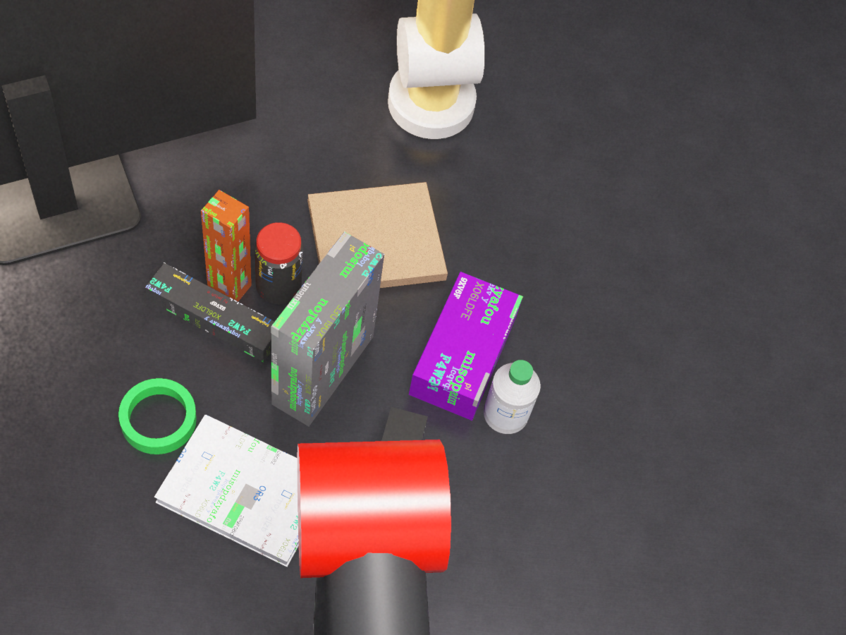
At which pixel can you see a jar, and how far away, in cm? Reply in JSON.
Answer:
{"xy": [278, 262], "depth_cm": 174.8}

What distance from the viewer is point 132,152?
1.949 meters

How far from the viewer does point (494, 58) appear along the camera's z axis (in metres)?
2.107

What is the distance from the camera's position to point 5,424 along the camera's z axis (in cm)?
171.9

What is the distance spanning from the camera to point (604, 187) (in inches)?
78.86

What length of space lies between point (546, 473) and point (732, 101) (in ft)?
2.432

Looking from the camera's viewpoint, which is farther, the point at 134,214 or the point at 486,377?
the point at 134,214

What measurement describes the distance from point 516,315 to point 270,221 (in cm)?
38.6

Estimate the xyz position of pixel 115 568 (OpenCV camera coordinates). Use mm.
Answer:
(-386, 315, 1640)

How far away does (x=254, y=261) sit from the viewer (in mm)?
1877

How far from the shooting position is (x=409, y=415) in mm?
1697

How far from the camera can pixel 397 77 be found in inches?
79.63

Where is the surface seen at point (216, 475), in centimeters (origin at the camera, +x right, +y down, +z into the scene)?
(-26.8, 20.4, 169.1)

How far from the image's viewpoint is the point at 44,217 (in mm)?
1864

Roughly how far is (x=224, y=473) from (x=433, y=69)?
0.657 meters

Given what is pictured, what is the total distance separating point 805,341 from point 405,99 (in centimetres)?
70.0

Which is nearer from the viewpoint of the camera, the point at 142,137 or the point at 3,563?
the point at 3,563

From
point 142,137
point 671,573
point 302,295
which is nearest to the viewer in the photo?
point 302,295
